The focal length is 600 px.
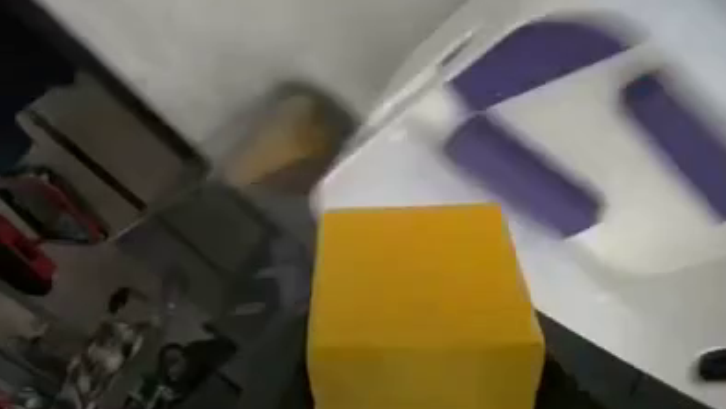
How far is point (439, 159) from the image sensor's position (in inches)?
11.17

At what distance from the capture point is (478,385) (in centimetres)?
8.0

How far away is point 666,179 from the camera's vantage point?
0.27 meters

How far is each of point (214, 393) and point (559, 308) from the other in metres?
0.26

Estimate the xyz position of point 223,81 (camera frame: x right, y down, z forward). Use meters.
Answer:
(-0.075, -0.066, 0.322)

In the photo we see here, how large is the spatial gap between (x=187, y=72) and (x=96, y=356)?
2075 mm

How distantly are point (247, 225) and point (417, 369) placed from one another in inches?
13.59

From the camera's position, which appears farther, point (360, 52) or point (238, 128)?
point (238, 128)

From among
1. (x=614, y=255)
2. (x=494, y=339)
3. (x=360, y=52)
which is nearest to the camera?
(x=494, y=339)

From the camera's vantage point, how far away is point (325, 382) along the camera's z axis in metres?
0.08

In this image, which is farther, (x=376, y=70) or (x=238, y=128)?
(x=238, y=128)

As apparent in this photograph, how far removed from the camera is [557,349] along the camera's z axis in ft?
0.27

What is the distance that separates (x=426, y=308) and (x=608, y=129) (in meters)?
0.21

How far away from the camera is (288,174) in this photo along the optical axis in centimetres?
30.2

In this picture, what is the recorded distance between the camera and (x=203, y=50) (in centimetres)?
31.0

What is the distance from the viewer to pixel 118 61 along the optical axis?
338 mm

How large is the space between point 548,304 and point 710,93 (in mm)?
157

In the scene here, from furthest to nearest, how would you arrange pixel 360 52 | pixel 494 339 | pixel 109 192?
1. pixel 109 192
2. pixel 360 52
3. pixel 494 339

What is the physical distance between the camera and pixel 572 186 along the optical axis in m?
0.28

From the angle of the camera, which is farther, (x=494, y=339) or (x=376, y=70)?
(x=376, y=70)

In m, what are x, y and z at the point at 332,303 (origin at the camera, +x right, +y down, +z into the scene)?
(-0.004, 0.014, 0.083)

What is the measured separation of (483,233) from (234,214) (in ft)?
1.09

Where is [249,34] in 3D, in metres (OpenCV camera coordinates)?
(-0.055, -0.083, 0.291)
